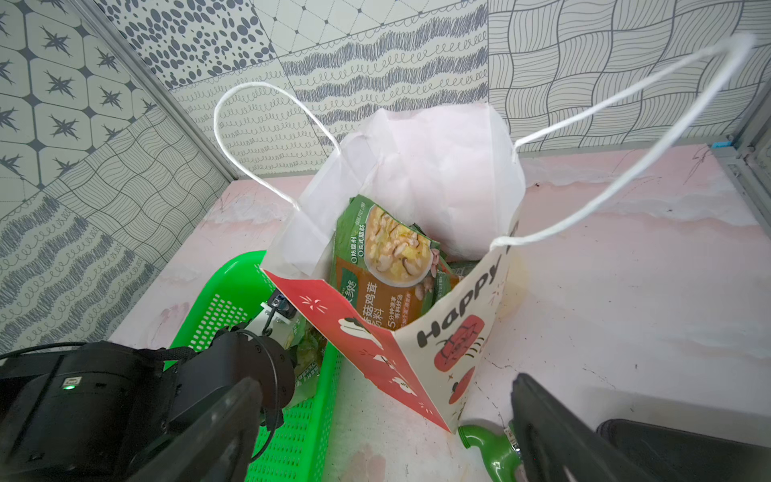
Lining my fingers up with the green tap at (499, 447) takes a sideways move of 11.9 centimeters to the right.
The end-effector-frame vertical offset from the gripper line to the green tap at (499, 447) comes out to 21.7 centimeters down.
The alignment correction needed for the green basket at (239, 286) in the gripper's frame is 25.1 centimeters to the left and 19.5 centimeters down.
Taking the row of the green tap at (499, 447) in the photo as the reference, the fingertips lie above it.
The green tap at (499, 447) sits 27.6 centimeters from the camera.
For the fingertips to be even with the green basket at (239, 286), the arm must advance 31.7 centimeters.
